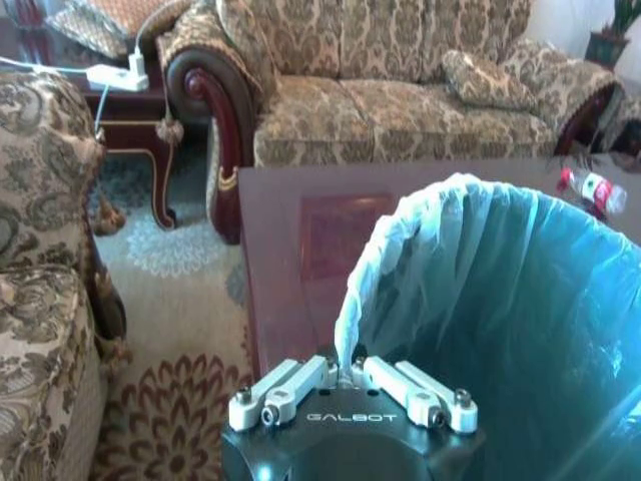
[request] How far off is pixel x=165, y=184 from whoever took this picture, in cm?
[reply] Roughly 142.5 centimeters.
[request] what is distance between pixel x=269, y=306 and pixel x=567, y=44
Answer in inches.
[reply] 122.2 inches
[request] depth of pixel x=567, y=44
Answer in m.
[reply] About 2.587 meters from the camera.
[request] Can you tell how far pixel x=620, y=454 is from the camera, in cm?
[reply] Estimated at 21.9 centimeters.
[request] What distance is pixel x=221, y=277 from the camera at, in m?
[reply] The camera is 1.359 meters from pixel x=221, y=277.
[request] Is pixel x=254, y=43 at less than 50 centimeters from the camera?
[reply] No
